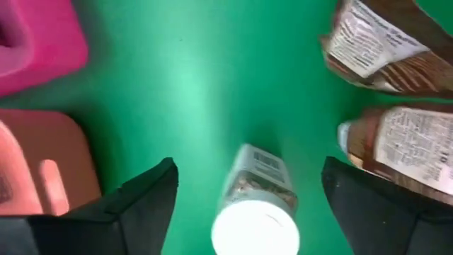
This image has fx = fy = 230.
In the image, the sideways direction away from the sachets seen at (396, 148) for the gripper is left.
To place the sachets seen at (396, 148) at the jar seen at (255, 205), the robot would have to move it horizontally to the left in the image.
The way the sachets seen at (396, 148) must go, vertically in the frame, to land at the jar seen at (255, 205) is down.
